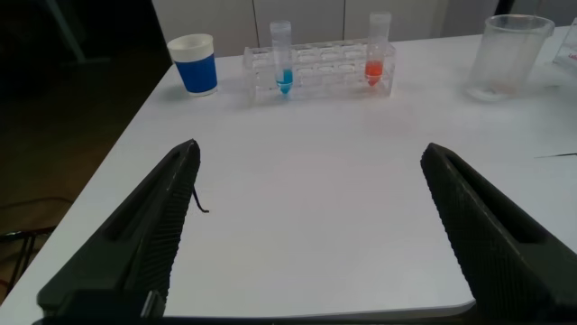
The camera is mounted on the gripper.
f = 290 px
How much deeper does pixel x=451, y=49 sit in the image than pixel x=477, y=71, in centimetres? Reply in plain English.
16.0 centimetres, approximately.

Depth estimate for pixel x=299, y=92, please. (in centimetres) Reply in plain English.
Roughly 49.1 centimetres from the viewpoint.

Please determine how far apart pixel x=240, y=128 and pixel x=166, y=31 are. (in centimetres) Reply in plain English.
I'd say 103.8 centimetres.

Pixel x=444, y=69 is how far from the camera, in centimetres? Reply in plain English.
I'd say 53.9 centimetres.

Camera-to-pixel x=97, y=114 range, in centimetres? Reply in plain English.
Estimated at 220.2 centimetres.

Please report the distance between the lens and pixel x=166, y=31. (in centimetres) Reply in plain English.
Its depth is about 124.0 centimetres.

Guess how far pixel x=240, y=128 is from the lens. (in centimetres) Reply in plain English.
Approximately 44.5 centimetres.

